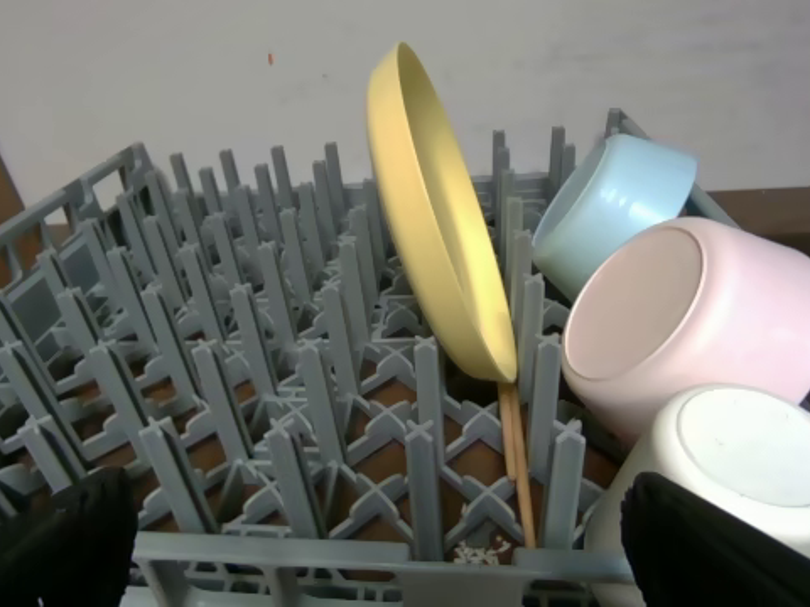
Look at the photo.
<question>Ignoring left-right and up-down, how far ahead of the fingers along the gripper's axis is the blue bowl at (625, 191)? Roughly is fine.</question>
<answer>24 centimetres</answer>
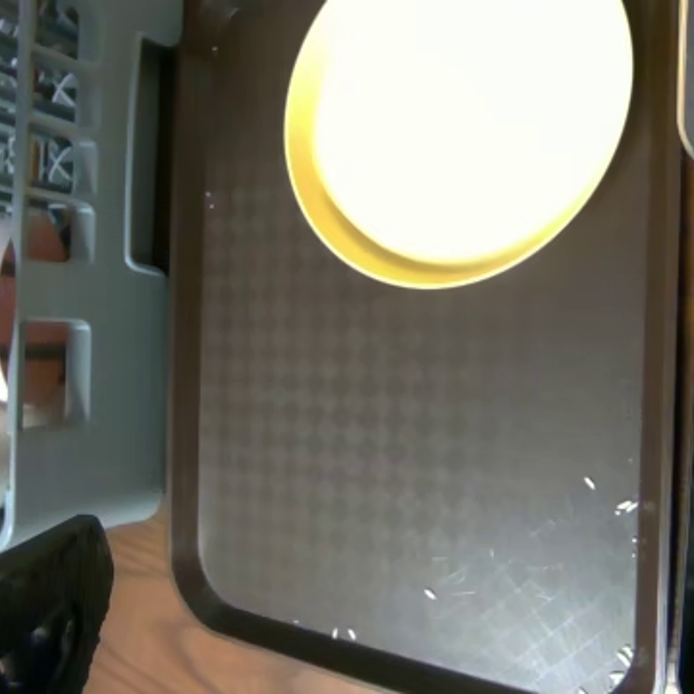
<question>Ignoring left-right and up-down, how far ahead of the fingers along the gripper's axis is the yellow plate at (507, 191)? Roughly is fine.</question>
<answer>24 centimetres</answer>
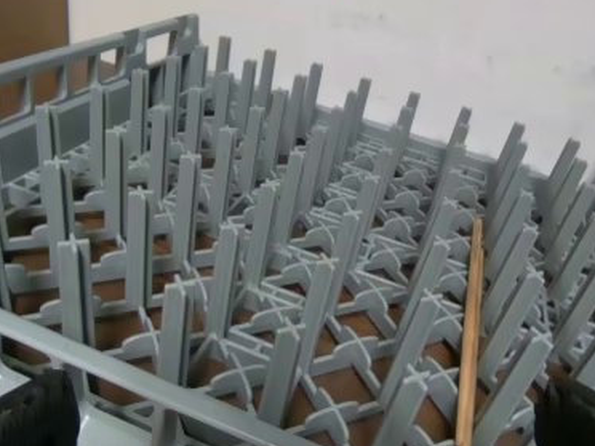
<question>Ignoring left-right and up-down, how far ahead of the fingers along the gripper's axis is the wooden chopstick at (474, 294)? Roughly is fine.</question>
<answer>24 centimetres</answer>
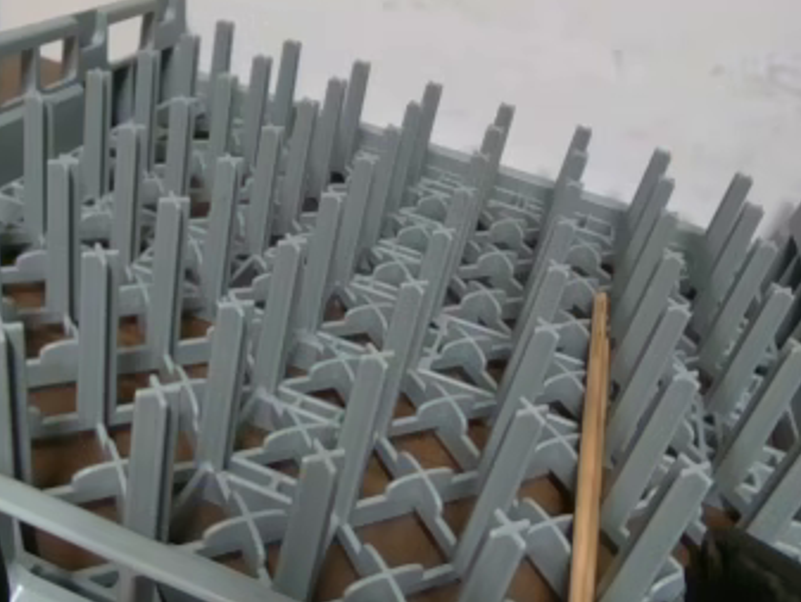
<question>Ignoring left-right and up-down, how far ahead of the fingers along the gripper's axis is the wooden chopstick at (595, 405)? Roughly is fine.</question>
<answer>24 centimetres</answer>
